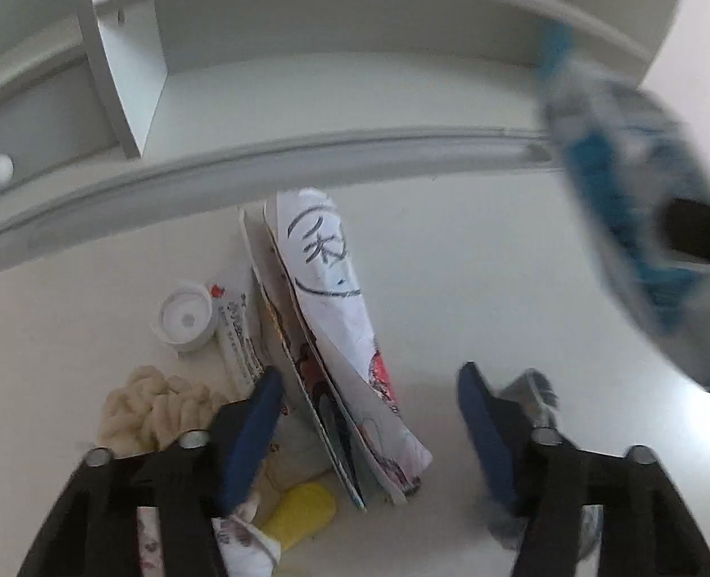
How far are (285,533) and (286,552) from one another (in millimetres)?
17

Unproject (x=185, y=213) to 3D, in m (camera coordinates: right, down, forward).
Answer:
(-0.104, -0.045, 0.191)

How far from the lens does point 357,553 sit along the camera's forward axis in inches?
4.59

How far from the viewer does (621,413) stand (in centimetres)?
15.5

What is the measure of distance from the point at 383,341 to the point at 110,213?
194mm

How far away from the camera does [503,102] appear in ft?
0.996

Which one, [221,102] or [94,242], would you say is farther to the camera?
[221,102]

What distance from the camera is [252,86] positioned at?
26.7cm

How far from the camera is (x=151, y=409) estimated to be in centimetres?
11.6

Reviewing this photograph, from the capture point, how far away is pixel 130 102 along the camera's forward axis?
0.183 metres

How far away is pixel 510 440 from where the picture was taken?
0.241ft

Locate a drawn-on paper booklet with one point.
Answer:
(331, 311)

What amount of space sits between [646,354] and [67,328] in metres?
0.368

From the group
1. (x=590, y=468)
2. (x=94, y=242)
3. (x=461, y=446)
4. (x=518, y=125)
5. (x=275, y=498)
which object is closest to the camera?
(x=590, y=468)

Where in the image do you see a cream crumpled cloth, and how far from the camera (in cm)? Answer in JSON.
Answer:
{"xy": [150, 414], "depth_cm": 11.4}

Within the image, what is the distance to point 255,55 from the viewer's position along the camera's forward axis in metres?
0.292

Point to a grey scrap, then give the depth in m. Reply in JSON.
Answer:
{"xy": [532, 392], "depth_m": 0.137}

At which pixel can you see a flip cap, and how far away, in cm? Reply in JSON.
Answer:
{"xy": [207, 323], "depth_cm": 15.0}

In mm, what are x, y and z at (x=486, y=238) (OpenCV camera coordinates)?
(82, -31, 205)

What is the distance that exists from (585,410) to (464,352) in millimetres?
83

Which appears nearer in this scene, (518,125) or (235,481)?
(235,481)
